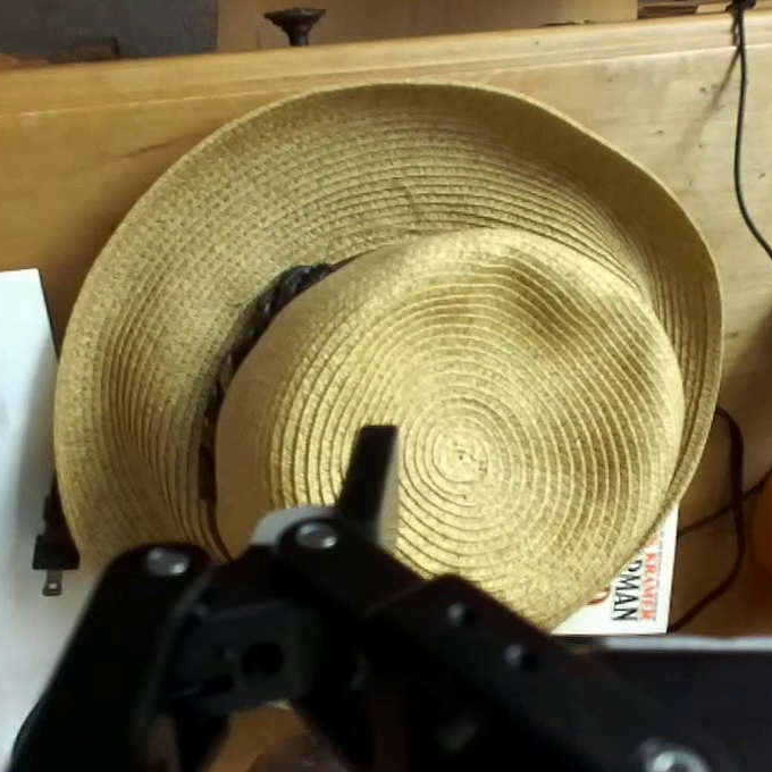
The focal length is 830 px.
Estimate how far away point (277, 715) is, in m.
0.457
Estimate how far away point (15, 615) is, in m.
0.376
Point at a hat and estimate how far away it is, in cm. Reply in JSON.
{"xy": [504, 330], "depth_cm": 32.6}
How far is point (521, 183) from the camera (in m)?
0.388
